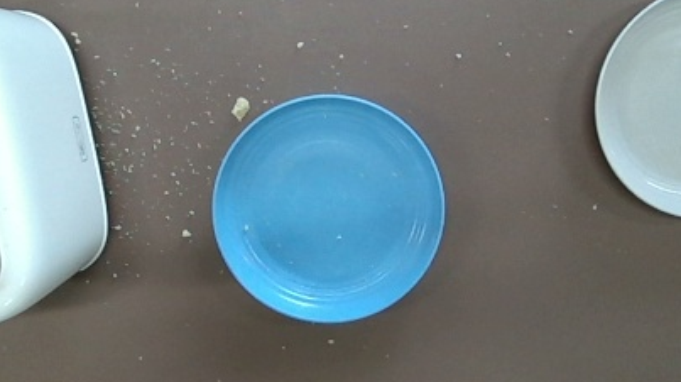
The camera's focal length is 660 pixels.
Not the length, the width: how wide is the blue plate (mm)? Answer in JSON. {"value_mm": 198}
